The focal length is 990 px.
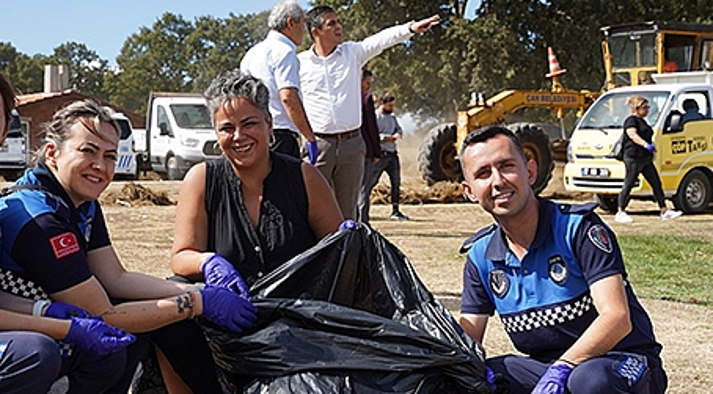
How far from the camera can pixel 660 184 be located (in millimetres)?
12743

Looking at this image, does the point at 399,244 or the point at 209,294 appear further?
the point at 399,244

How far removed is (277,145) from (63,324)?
2.59 m

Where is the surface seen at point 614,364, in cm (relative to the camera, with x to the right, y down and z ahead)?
(67, 44, 261)

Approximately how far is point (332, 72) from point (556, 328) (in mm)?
3577

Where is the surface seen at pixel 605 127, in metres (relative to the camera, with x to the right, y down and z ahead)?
(3.50, -0.97, 14.17)

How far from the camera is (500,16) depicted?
3239 centimetres

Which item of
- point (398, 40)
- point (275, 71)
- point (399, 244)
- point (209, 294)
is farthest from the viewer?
point (399, 244)

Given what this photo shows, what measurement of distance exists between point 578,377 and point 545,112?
30.6 meters

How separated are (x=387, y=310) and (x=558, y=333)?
19.3 inches

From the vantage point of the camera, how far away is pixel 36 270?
8.30 feet

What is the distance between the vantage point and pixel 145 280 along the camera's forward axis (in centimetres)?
291

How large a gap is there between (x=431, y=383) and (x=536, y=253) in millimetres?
545

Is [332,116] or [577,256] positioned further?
[332,116]

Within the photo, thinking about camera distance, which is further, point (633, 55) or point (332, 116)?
point (633, 55)

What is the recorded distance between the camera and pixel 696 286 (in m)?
7.17

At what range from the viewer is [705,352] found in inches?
196

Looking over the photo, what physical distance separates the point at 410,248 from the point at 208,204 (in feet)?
20.0

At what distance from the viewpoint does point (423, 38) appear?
33573mm

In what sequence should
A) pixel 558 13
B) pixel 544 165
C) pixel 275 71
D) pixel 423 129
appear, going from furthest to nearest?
pixel 423 129
pixel 558 13
pixel 544 165
pixel 275 71

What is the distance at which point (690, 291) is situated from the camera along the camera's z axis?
6955 millimetres

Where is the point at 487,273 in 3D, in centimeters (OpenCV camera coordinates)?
(38, 22, 290)

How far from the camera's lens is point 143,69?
73.7 m
